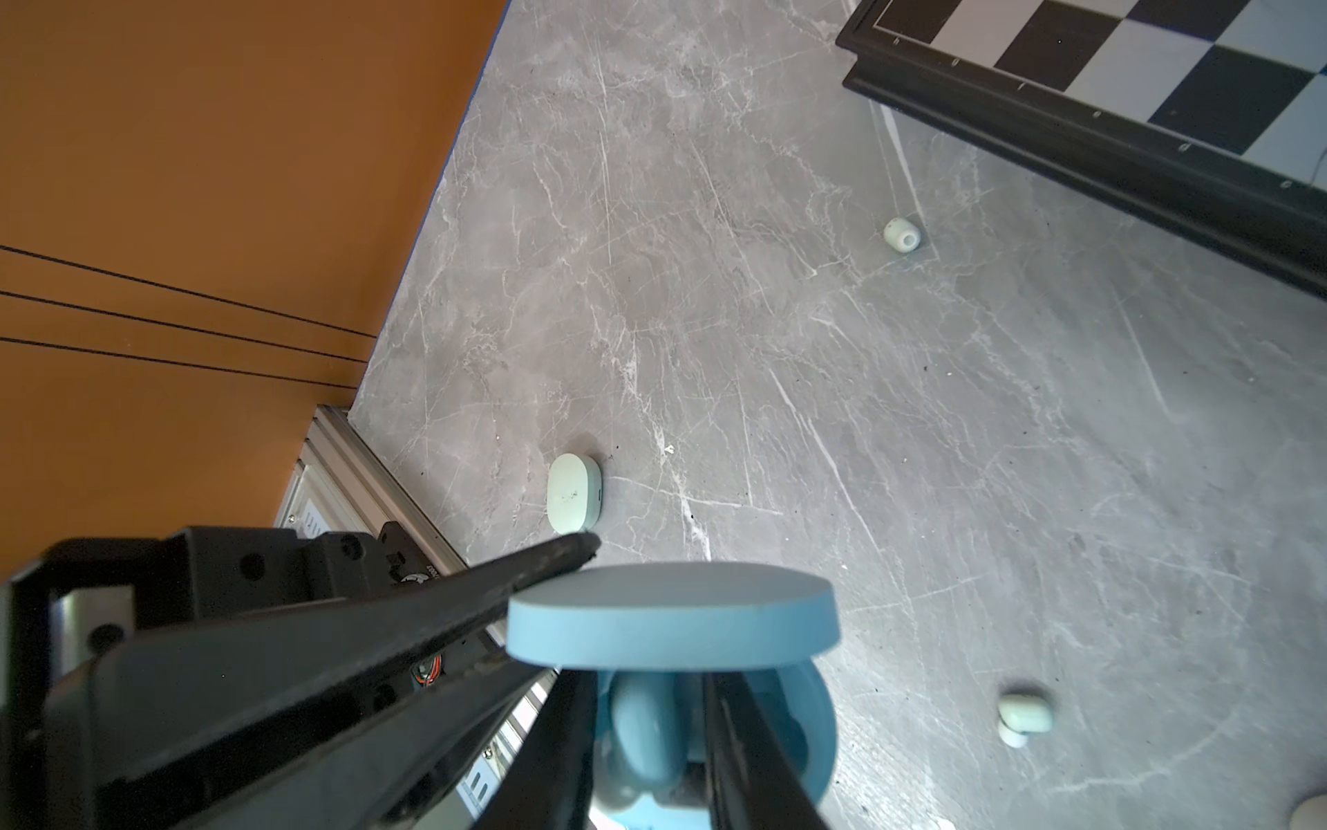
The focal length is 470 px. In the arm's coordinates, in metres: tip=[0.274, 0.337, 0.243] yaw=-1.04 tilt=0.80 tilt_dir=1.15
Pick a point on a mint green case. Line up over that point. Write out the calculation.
Mint green case: pixel (572, 492)
Spot straight below the gripper: (643, 666)
Offset right in the picture ~ -0.182 m
Offset up in the picture ~ 0.027 m
Picture right, in the arm's axes = (cos(yaw), sin(yaw)) = (cos(-1.04), sin(-1.04)) = (0.506, -0.862)
Picture up, in the arm's axes = (-sin(yaw), cos(yaw)) = (0.862, 0.506)
Move = offset right * picture right + offset up * picture up = -0.182 * (0.506, -0.862) + 0.027 * (0.862, 0.506) = (-0.069, 0.171) m
Target = tip + move = (0.274, 0.337) + (-0.069, 0.171) = (0.205, 0.508) m
Distance to move = sqrt((-0.069)**2 + 0.171**2) = 0.184 m
Lined up to begin with (within 0.02 m)? 0.184 >= 0.02, so no
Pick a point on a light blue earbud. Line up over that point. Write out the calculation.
Light blue earbud: pixel (641, 725)
Spot straight below the gripper: (643, 666)
Offset right in the picture ~ 0.005 m
Offset up in the picture ~ -0.005 m
Picture right, in the arm's axes = (cos(yaw), sin(yaw)) = (cos(-1.04), sin(-1.04)) = (0.506, -0.862)
Picture up, in the arm's axes = (-sin(yaw), cos(yaw)) = (0.862, 0.506)
Move = offset right * picture right + offset up * picture up = 0.005 * (0.506, -0.862) + (-0.005) * (0.862, 0.506) = (-0.002, -0.007) m
Target = tip + move = (0.274, 0.337) + (-0.002, -0.007) = (0.272, 0.330) m
Distance to move = sqrt((-0.002)**2 + (-0.007)**2) = 0.007 m
Lined up to begin with (within 0.02 m)? 0.007 < 0.02, so yes
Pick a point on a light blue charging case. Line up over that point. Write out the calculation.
Light blue charging case: pixel (804, 734)
Spot straight below the gripper: (643, 666)
Offset right in the picture ~ 0.028 m
Offset up in the picture ~ -0.012 m
Picture right, in the arm's axes = (cos(yaw), sin(yaw)) = (cos(-1.04), sin(-1.04)) = (0.506, -0.862)
Picture up, in the arm's axes = (-sin(yaw), cos(yaw)) = (0.862, 0.506)
Move = offset right * picture right + offset up * picture up = 0.028 * (0.506, -0.862) + (-0.012) * (0.862, 0.506) = (0.004, -0.030) m
Target = tip + move = (0.274, 0.337) + (0.004, -0.030) = (0.278, 0.307) m
Distance to move = sqrt(0.004**2 + (-0.030)**2) = 0.030 m
Lined up to begin with (within 0.02 m)? 0.030 >= 0.02, so no
